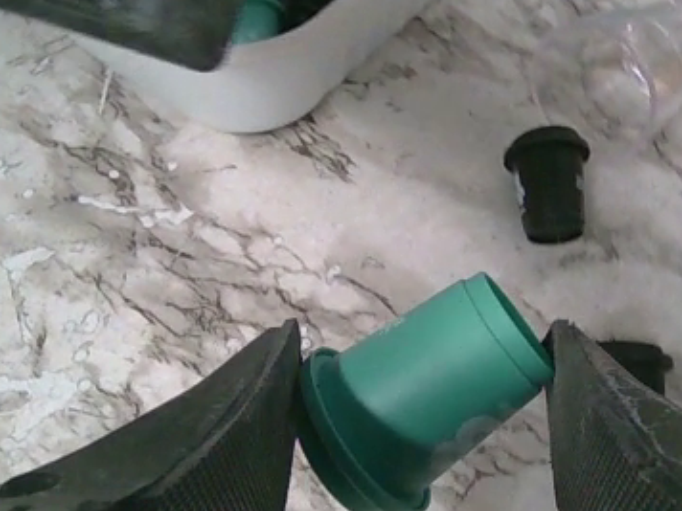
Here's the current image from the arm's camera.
The point at (382,127) is at a depth of 34.5 centimeters.
The point at (349,385) is at a depth of 13.5 centimeters.
The point at (386,104) is at a depth of 35.3 centimeters.
The point at (113,364) is at a depth of 28.8 centimeters.
The point at (426,161) is at a depth of 33.6 centimeters.
The point at (334,270) is at a depth of 30.8 centimeters.
The camera sees the point at (161,146) at a depth of 33.9 centimeters.
